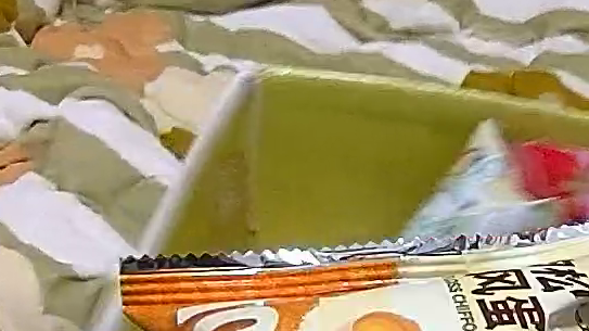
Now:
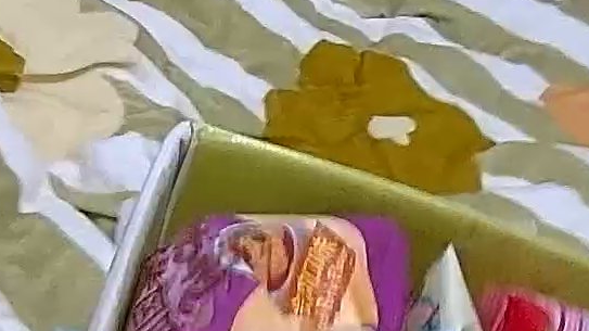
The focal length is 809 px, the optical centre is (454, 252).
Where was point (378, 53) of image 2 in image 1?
[528, 72]
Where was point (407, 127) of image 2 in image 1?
hidden
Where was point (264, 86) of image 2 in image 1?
hidden
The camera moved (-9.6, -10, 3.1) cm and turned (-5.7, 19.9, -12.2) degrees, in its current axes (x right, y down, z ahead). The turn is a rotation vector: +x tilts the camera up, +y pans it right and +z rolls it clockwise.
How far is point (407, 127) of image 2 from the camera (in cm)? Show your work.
Match in image 1: hidden, so can't triangulate
Depth by eye ≈ 82.8 cm
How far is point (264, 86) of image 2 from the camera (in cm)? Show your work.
Match in image 1: hidden, so can't triangulate
Depth by eye ≈ 77.1 cm
